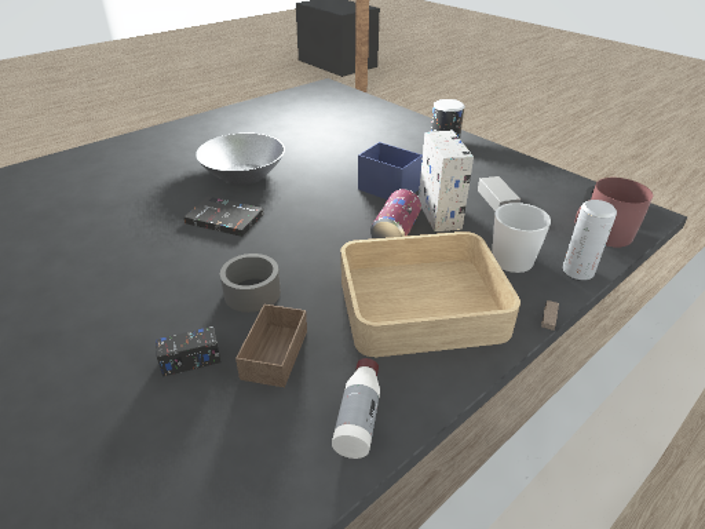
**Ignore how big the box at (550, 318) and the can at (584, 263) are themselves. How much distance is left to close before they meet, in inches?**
3

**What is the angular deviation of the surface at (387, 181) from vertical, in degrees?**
0

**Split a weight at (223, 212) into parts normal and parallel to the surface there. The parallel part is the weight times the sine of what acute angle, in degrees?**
0

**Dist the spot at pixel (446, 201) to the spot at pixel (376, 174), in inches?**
7

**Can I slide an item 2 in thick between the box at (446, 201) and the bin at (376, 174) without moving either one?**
nope

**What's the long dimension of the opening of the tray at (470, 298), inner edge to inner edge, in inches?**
9

